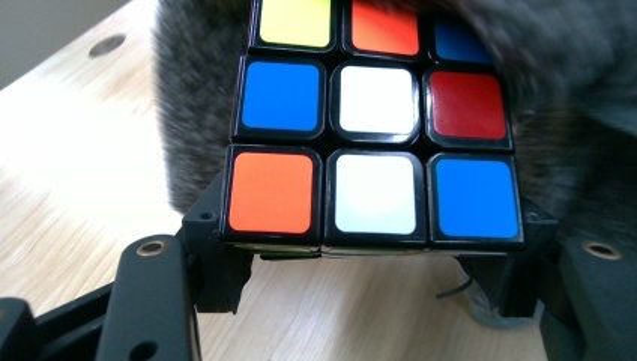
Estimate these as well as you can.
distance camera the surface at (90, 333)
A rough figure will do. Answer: 6 cm
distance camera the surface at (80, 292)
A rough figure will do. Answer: 19 cm
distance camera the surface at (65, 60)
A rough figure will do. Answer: 41 cm
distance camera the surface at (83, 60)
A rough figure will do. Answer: 40 cm
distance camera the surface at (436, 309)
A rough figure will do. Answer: 14 cm
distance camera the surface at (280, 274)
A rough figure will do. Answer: 17 cm
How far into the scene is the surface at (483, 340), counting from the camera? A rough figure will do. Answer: 13 cm
